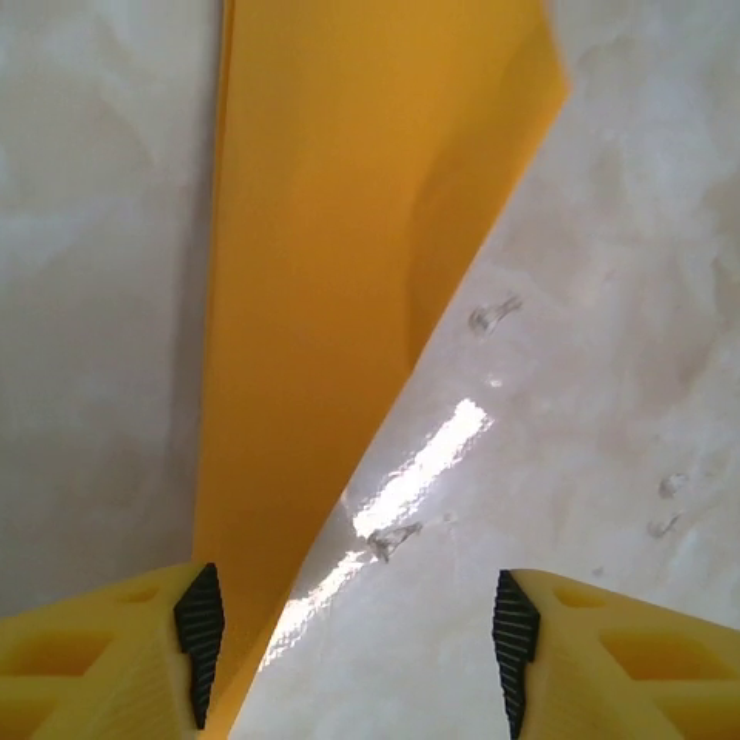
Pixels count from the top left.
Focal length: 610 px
how far ahead along the gripper direction is the paper at (x=333, y=278)
Round it.
Looks like 2 inches.
